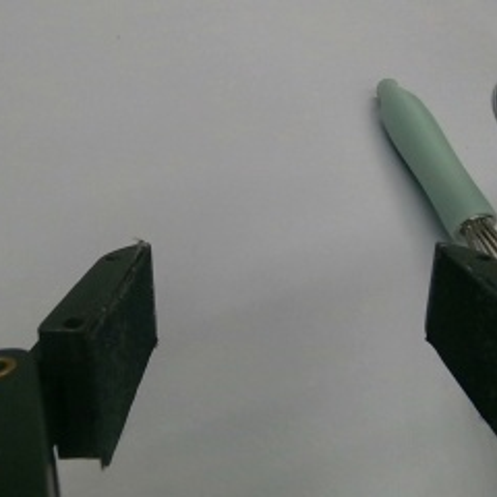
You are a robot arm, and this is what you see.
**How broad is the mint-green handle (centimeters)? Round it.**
2

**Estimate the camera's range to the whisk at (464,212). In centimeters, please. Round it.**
20

